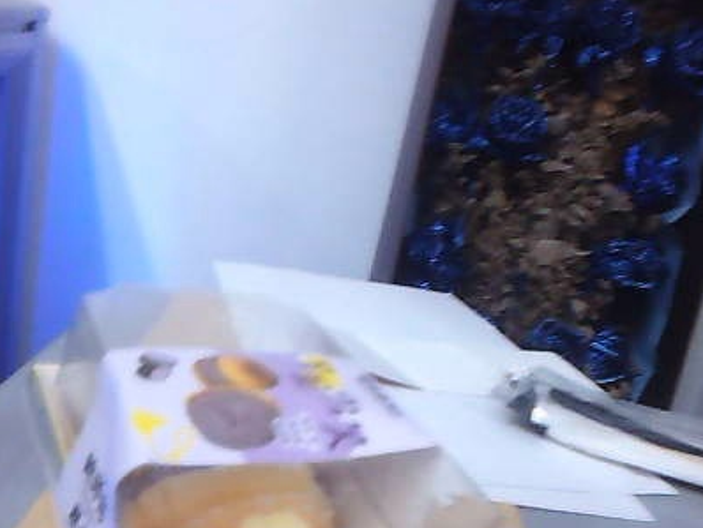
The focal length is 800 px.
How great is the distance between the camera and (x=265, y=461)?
0.449ft

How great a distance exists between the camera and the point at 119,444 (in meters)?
0.133

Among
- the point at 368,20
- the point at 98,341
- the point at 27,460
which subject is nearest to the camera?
the point at 27,460

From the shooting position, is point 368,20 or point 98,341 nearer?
point 98,341

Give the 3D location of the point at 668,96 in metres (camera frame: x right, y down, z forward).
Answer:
(0.219, -0.116, 0.558)

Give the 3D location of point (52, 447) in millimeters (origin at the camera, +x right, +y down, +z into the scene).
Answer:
(-89, 55, 239)

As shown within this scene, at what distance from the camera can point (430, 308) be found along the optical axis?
0.443 meters

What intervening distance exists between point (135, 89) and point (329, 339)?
0.389 metres

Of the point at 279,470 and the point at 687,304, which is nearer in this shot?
the point at 279,470

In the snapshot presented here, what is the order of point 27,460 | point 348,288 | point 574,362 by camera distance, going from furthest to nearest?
point 574,362, point 348,288, point 27,460

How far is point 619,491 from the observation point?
0.961 ft

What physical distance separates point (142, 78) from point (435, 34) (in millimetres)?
254

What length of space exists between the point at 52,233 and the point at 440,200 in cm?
35.6

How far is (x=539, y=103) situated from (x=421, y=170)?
96mm

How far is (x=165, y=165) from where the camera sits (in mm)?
682

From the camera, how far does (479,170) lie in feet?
1.815

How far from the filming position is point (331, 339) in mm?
365

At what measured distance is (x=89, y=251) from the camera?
0.705m

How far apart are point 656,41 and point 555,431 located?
34.7cm

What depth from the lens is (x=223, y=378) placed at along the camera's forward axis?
0.156 metres

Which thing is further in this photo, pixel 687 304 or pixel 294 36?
pixel 294 36

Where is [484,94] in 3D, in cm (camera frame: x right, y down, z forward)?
(9.1, -11.6, 55.3)

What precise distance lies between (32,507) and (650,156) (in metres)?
0.480
